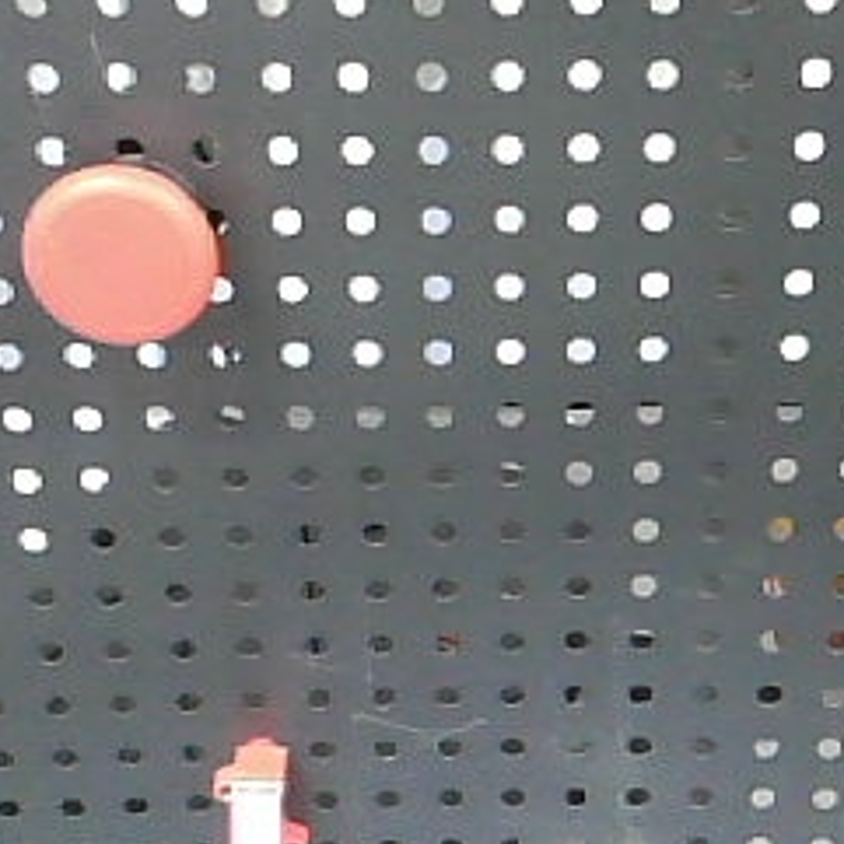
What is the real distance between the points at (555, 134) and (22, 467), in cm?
14.3
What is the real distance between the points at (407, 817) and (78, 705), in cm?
8.8
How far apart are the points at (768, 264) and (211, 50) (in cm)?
12.6
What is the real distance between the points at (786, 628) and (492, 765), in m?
0.08
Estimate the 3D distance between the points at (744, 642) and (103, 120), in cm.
19.1
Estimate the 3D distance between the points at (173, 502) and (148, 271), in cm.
7.1
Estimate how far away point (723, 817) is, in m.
0.44
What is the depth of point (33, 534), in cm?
40.0
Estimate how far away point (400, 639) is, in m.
0.42
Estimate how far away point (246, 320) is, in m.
0.38
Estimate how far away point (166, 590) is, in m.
0.41
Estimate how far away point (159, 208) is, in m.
0.34
